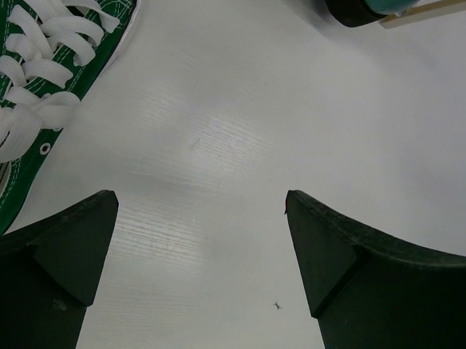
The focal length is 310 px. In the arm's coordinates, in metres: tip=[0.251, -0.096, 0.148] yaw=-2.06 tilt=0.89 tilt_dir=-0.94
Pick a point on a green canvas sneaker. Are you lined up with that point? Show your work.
Green canvas sneaker: at (46, 28)
Spot straight below the gripper: (130, 164)
Offset right in the image ≈ -0.060 m
Offset up in the image ≈ 0.090 m
Image right, in the arm's axes = (cos(yaw), sin(yaw)) = (cos(-2.06), sin(-2.06)) = (-0.470, -0.883)
Image up, in the arm's axes = (-sin(yaw), cos(yaw)) = (0.883, -0.470)
Move = offset right * image right + offset up * image up = -0.060 * (-0.470, -0.883) + 0.090 * (0.883, -0.470) = (0.108, 0.011) m
New position = tip + move = (0.251, -0.096) + (0.108, 0.011) = (0.359, -0.085) m
Distance to move = sqrt(0.108^2 + 0.011^2) = 0.109 m
Lined up (within 0.02 m)? 0.109 >= 0.02, so no
